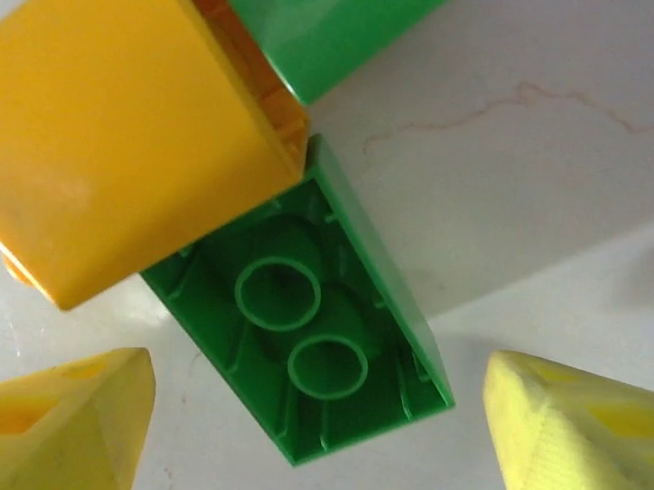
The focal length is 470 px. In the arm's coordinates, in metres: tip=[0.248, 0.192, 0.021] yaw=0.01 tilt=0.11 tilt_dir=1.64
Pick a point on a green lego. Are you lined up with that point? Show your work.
Green lego: at (290, 296)
Going straight down, the gripper lands at: (320, 371)
Error right in the image ≈ -0.006 m
Error up in the image ≈ 0.024 m
Image right, in the arm's axes = (cos(yaw), sin(yaw)) = (cos(0.01), sin(0.01)) = (1.000, 0.010)
Image up, in the arm's axes = (-sin(yaw), cos(yaw)) = (-0.010, 1.000)
Move = error right * image right + error up * image up = -0.006 * (1.000, 0.010) + 0.024 * (-0.010, 1.000) = (-0.006, 0.024) m
New position = tip + move = (0.248, 0.192) + (-0.006, 0.024) = (0.242, 0.216) m
Length of the move = sqrt((-0.006)^2 + 0.024^2) = 0.025 m
Lined up (within 0.02 m)? 0.025 >= 0.02, so no
